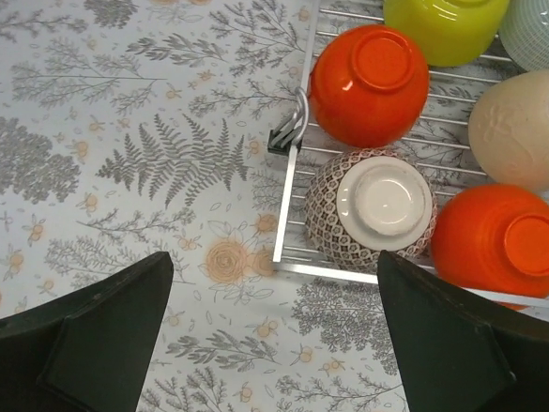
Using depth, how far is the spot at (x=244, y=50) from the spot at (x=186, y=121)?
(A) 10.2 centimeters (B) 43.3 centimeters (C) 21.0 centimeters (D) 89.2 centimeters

(A) 10.2 centimeters

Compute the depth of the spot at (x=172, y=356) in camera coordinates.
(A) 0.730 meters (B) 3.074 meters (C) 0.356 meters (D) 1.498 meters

(C) 0.356 meters

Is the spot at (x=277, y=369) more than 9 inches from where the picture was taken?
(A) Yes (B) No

(A) Yes

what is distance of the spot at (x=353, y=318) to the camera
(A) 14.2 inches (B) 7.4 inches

(A) 14.2 inches

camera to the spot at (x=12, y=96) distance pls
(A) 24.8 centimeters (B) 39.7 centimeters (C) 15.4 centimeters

(B) 39.7 centimeters

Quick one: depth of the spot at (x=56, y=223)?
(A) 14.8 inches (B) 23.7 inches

(A) 14.8 inches

